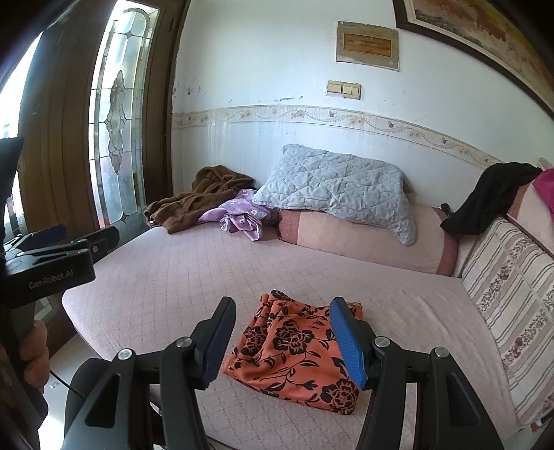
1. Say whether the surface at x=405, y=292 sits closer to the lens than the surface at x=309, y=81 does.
yep
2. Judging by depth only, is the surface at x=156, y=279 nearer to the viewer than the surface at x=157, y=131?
yep
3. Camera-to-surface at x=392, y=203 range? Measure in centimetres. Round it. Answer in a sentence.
Its depth is about 67 cm.
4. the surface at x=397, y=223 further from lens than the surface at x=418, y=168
nope
